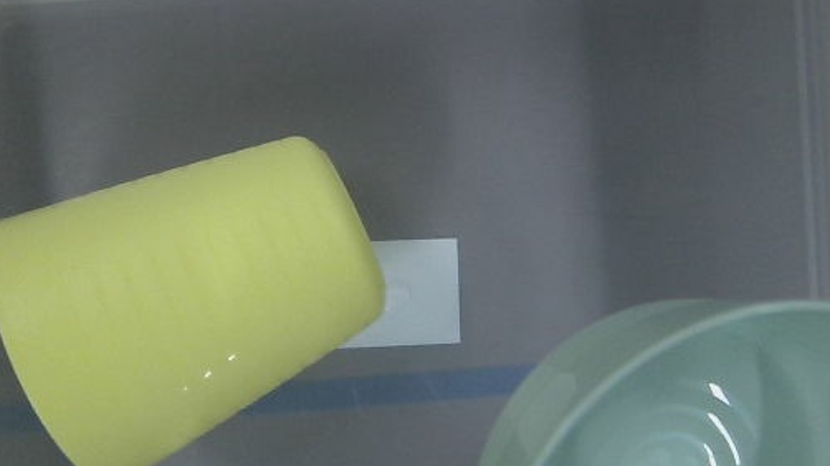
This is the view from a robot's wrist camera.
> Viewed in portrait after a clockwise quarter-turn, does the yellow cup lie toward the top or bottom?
top
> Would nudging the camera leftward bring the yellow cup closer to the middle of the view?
yes
